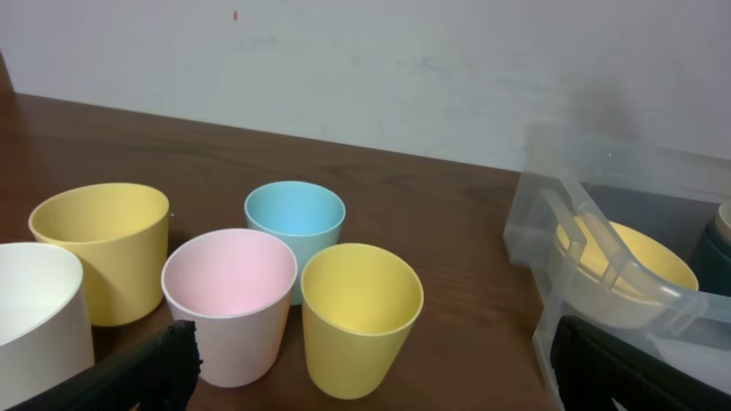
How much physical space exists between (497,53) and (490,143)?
138 mm

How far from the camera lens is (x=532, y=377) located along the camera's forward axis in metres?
0.290

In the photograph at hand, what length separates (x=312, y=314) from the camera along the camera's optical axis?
0.674 ft

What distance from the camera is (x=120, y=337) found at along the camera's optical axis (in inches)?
10.50

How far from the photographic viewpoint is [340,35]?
1.702ft

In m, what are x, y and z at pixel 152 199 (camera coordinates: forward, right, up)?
(0.283, -0.165, 0.006)

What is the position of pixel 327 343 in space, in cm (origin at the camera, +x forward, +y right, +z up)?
(21.0, -2.3, -7.7)

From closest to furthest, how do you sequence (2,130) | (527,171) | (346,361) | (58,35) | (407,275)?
(346,361) < (407,275) < (527,171) < (2,130) < (58,35)

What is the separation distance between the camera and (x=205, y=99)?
577 mm

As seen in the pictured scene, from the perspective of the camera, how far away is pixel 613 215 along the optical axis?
419 mm

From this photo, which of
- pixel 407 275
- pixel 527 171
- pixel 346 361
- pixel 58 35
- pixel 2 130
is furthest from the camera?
pixel 58 35

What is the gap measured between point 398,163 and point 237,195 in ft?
0.820

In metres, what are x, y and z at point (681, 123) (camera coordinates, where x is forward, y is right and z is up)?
(0.567, 0.485, 0.128)

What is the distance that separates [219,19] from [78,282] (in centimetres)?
44.3

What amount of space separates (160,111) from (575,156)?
0.595 m

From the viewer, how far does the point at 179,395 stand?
87 millimetres

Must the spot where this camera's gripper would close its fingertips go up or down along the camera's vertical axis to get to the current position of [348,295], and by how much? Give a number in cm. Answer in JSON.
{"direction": "down", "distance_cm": 3.1}

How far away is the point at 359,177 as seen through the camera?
0.520m

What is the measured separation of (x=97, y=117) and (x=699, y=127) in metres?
0.927

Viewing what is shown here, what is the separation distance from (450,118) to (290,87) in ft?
0.819

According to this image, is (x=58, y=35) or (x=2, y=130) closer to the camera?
(x=2, y=130)

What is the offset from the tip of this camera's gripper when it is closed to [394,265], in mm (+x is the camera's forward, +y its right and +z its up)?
(156, 19, -6)

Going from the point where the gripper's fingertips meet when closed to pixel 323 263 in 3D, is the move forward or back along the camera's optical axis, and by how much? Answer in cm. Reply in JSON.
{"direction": "forward", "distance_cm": 15.2}

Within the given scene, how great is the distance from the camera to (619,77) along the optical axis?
53.5cm

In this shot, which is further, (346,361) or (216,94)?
(216,94)

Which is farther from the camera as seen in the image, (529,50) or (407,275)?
(529,50)

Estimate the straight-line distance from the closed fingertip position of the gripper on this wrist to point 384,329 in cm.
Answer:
18.0
